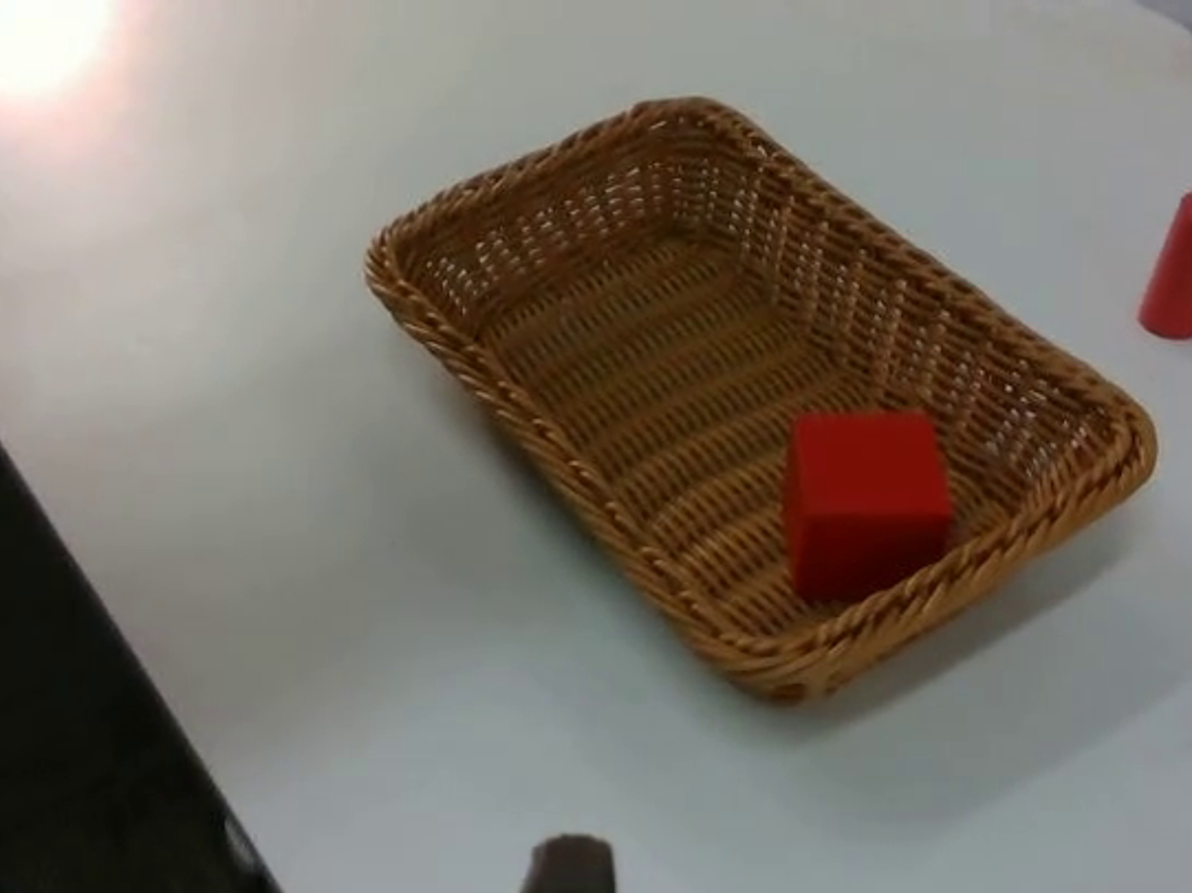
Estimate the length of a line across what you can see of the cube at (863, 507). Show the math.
Physical size ≈ 5.6 cm
Opposite edges: (785, 507), (950, 507)
Size in the image = 950 − 785 = 165 px
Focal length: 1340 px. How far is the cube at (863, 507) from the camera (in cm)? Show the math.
Depth = focal length × physical size ÷ size in the image = 1340 × 5.6 ÷ 165 = 45.5 cm
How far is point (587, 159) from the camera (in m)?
0.610
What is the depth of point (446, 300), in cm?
59.2
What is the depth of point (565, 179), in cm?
60.7
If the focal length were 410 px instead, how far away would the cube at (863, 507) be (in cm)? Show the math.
Depth = focal length × physical size ÷ size in the image = 410 × 5.6 ÷ 165 = 13.9 cm
